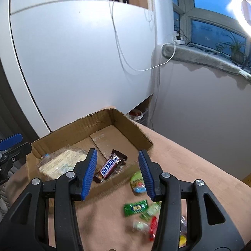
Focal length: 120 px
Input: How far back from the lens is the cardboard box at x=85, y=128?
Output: 30 centimetres
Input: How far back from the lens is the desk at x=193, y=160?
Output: 25 centimetres
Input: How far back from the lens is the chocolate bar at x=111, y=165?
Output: 23 centimetres
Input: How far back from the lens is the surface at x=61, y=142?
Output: 28 centimetres
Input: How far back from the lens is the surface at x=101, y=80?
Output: 38 centimetres
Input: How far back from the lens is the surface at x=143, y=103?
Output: 80 centimetres
